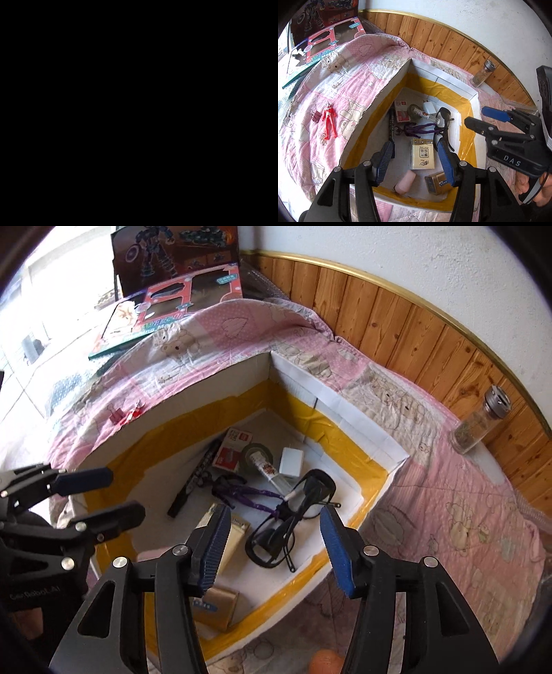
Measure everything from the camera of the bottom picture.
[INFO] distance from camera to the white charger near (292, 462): 0.297 meters
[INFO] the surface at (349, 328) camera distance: 0.499 meters
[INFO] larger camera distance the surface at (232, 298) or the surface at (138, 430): The surface at (232, 298)
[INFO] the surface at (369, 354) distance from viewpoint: 0.508 meters
